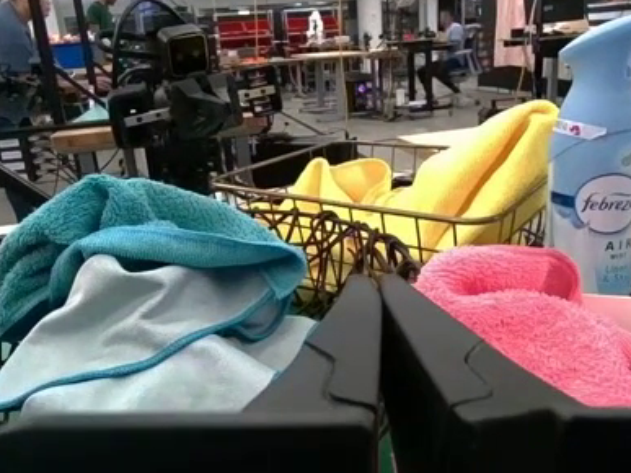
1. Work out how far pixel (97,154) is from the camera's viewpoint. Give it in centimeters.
231.5 centimeters
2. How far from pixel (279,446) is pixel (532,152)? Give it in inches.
16.0 inches
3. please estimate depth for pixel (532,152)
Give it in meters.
0.397 meters
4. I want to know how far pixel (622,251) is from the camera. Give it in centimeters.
35.6 centimeters
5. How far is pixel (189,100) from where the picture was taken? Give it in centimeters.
52.8 centimeters
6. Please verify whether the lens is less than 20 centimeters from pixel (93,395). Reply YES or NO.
NO
